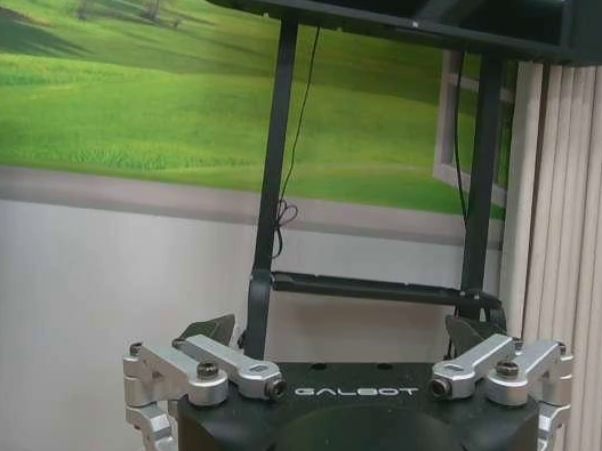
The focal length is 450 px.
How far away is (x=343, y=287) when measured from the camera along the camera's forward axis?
0.882 meters

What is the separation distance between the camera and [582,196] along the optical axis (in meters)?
1.055

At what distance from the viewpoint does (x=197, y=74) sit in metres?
1.143

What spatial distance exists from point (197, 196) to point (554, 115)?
0.906 metres

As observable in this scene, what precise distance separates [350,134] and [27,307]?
914mm

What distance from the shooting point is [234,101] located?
3.767ft

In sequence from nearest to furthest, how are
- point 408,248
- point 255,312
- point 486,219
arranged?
point 255,312
point 486,219
point 408,248

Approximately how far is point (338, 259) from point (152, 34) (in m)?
0.745

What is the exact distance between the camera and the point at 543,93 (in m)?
1.072

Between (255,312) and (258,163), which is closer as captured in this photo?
(255,312)

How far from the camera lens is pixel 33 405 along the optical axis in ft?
3.662

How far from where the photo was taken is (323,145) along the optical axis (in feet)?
3.810

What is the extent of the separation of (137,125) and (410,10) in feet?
2.310

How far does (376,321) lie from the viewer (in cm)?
117.2

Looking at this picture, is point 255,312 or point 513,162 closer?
point 255,312

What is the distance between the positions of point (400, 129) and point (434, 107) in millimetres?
113

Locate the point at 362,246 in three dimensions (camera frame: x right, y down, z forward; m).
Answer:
(0.162, 0.054, 1.169)

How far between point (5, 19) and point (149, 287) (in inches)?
29.44

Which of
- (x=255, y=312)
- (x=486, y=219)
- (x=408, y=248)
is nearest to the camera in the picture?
(x=255, y=312)

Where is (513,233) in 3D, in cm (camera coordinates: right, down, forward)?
(52.4, 2.0, 107.8)

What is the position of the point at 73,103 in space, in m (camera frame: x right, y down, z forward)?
(-0.565, -0.305, 1.125)

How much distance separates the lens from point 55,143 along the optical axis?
112.2 cm

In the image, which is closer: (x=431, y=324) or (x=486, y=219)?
(x=486, y=219)
